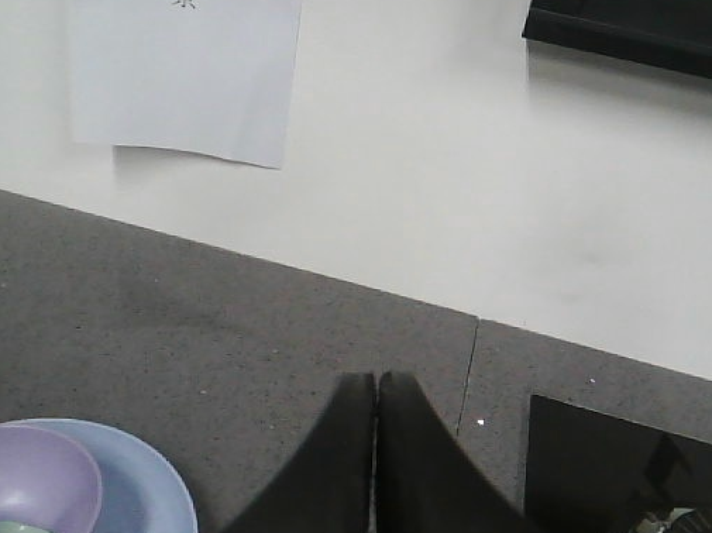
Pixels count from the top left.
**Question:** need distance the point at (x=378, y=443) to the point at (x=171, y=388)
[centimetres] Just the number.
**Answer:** 54.4

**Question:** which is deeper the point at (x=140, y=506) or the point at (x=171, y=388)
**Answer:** point at (x=171, y=388)

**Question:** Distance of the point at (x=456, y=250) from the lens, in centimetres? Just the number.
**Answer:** 72.6

